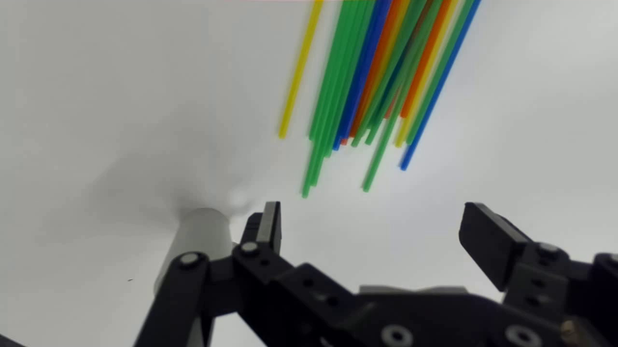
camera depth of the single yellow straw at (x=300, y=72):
35.7 centimetres
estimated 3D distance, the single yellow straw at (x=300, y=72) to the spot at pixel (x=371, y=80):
8.2 centimetres
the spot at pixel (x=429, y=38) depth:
36.0 centimetres
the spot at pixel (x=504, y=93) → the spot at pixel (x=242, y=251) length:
42.7 centimetres
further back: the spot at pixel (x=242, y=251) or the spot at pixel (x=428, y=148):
the spot at pixel (x=428, y=148)
